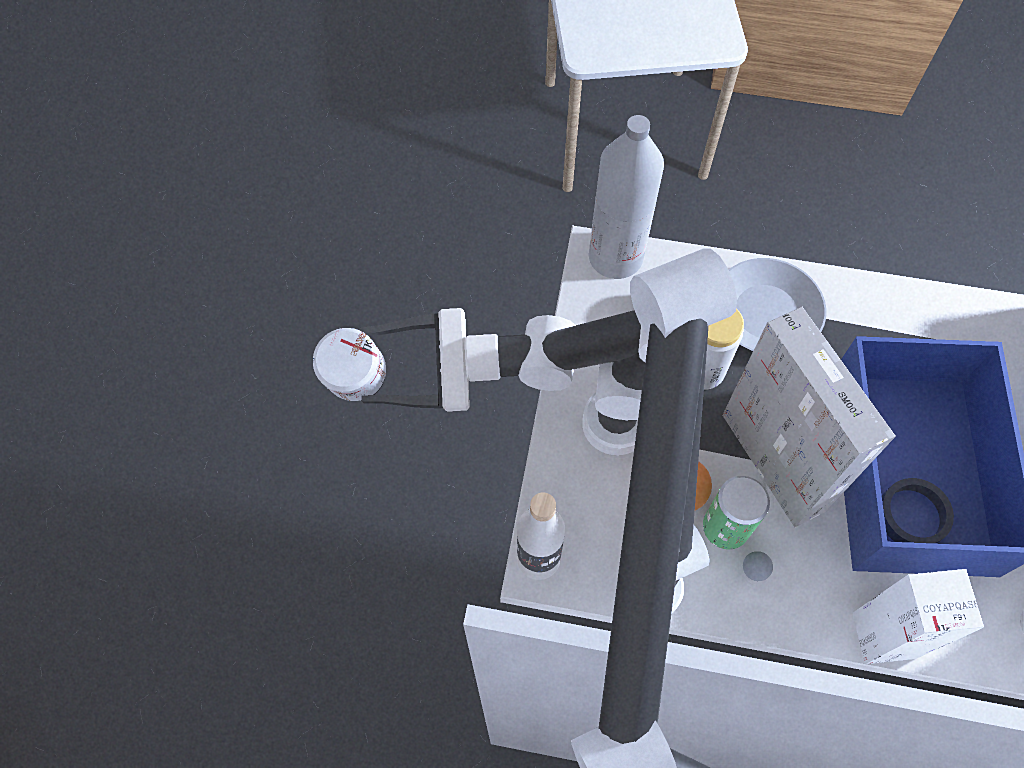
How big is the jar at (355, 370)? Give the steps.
Physical size: about 10.5 cm
Edge pixels: (323, 337), (376, 391)
Size in the image = sqrt((376 - 323)^2 + (391 - 337)^2) = 76 px
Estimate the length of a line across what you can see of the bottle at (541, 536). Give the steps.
Physical size: about 5.7 cm
Edge pixels: (517, 536), (563, 536)
Size in the image = 563 - 517 = 46 px
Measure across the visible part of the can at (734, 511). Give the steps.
Physical size: about 6.2 cm
Edge pixels: (715, 497), (755, 527)
Size in the image = sqrt((755 - 715)^2 + (527 - 497)^2) = 50 px
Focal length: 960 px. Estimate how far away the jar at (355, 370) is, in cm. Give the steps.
Distance from the camera = focal length * physical size / size in the image = 960 * 10.5 / 76 = 132.6 cm
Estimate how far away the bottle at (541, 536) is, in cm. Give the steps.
Distance from the camera = focal length * physical size / size in the image = 960 * 5.7 / 46 = 119.0 cm
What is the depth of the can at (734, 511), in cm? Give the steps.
Distance from the camera = focal length * physical size / size in the image = 960 * 6.2 / 50 = 119.0 cm
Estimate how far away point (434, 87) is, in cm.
281.6
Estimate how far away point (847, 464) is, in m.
1.126
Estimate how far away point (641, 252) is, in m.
1.477
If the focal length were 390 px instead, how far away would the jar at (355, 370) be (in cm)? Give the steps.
Distance from the camera = focal length * physical size / size in the image = 390 * 10.5 / 76 = 53.9 cm
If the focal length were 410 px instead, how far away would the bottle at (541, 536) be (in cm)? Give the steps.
Distance from the camera = focal length * physical size / size in the image = 410 * 5.7 / 46 = 50.8 cm
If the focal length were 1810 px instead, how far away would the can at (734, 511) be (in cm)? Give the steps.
Distance from the camera = focal length * physical size / size in the image = 1810 * 6.2 / 50 = 224.4 cm
